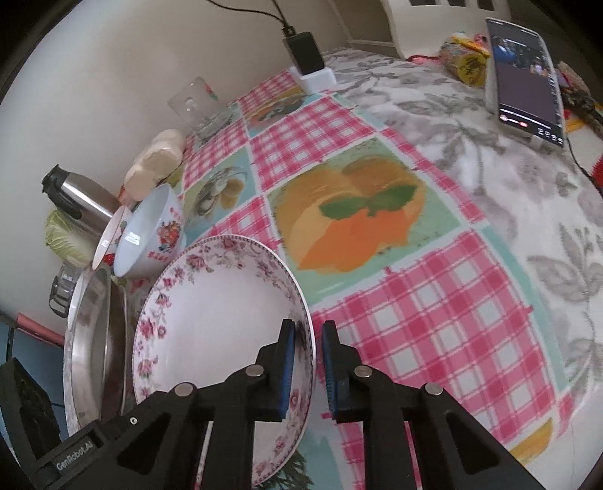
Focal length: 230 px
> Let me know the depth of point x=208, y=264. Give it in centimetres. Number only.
16.9
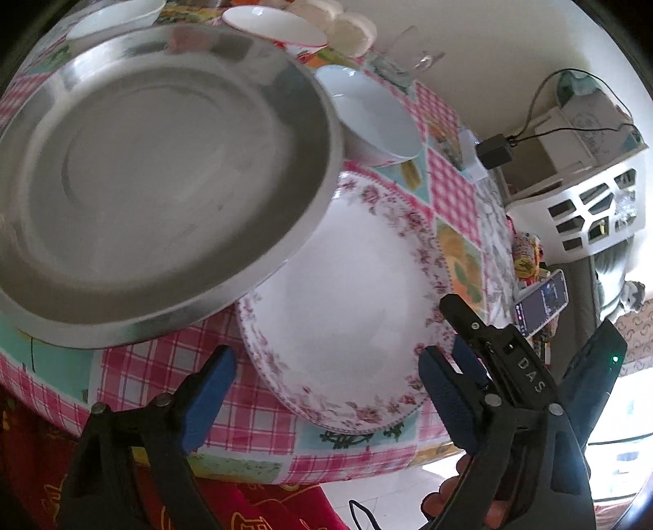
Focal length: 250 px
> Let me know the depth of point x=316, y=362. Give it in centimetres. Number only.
15.2
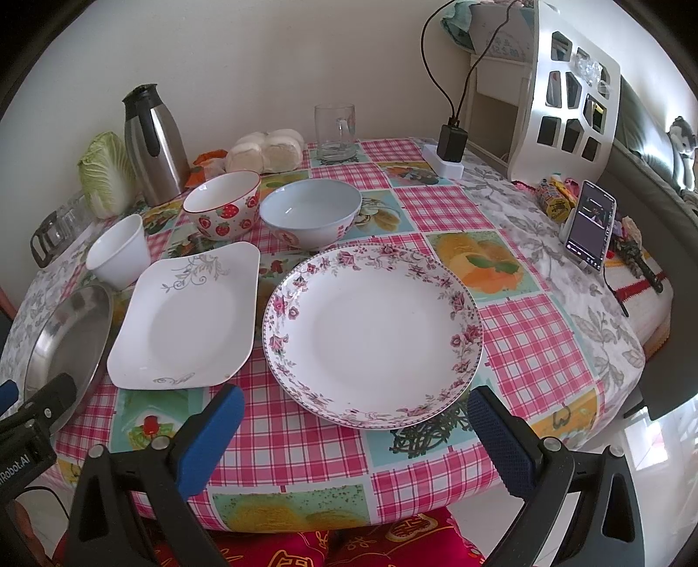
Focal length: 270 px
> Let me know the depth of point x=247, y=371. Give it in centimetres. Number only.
21.1
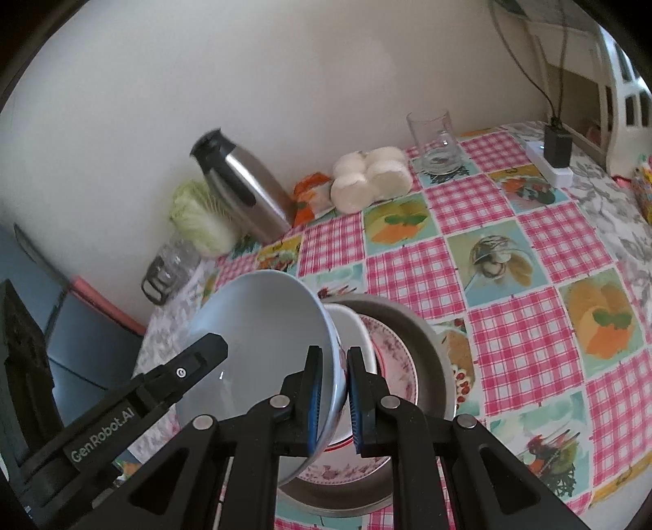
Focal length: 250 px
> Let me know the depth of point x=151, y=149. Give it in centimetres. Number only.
49.9
